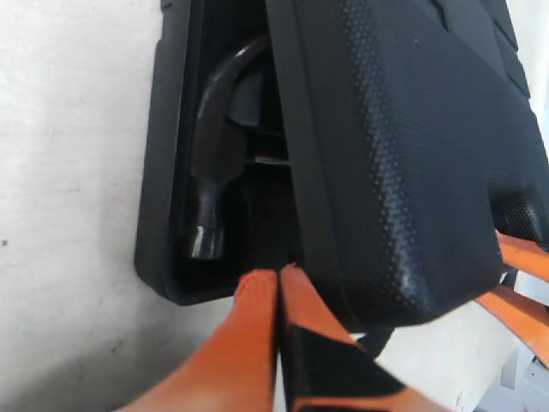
How far would I have to move to get from the spot at pixel (139, 329) to the spot at pixel (170, 27) in a straight line in m? No need to be exact. Leave out the unit.
Answer: 0.12
How far would I have to move to get from the spot at pixel (114, 280) to the spot at pixel (202, 60) in a straight line in m? No need to be exact. Leave out the unit.
Answer: 0.09
How far would I have to move to get from the spot at pixel (44, 195) to the spot at pixel (147, 33) in a straight line in m? No need to be exact. Leave out the unit.
Answer: 0.07
Depth to the spot at pixel (114, 280), please. Answer in m. No need to be exact. Leave out the unit.
Answer: 0.17
Report the depth value at the spot at pixel (44, 195). Answer in m. No need to be exact. Leave out the unit.
Answer: 0.15
